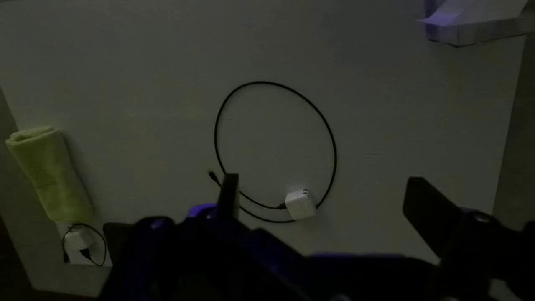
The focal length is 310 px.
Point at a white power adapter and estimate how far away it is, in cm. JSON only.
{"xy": [299, 203], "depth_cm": 55.0}
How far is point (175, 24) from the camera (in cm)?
49.5
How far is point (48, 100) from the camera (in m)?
0.60
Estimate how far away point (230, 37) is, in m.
0.49
